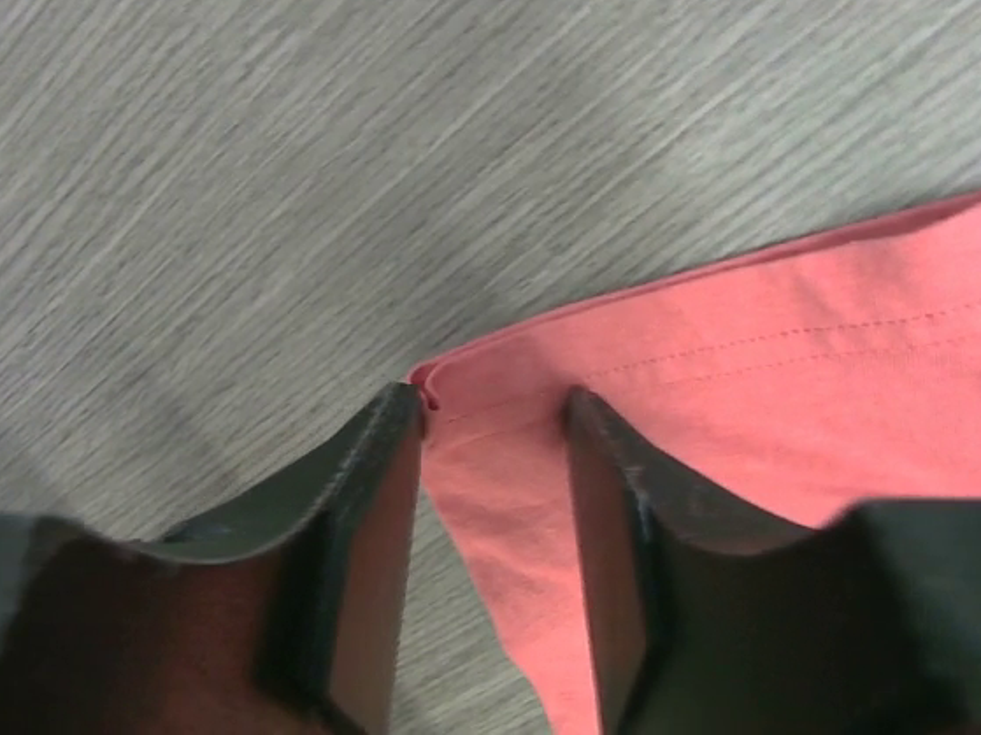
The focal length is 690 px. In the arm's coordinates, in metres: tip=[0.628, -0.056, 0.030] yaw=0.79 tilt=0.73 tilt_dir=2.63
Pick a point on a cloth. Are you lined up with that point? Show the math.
Cloth: at (827, 371)
Going straight down, the gripper lands at: (498, 394)
Gap right in the picture ≈ 0.069 m
Gap up in the picture ≈ 0.009 m
Picture right, in the arm's axes = (cos(yaw), sin(yaw)) = (cos(0.79), sin(0.79)) = (0.704, 0.710)
Picture up, in the arm's axes = (-sin(yaw), cos(yaw)) = (-0.710, 0.704)
Move = gap right * picture right + gap up * picture up = 0.069 * (0.704, 0.710) + 0.009 * (-0.710, 0.704) = (0.042, 0.055) m
New position = tip + move = (0.628, -0.056) + (0.042, 0.055) = (0.670, -0.001) m
Length of the move = sqrt(0.042^2 + 0.055^2) = 0.069 m
Lined up (within 0.02 m)? 0.069 >= 0.02, so no
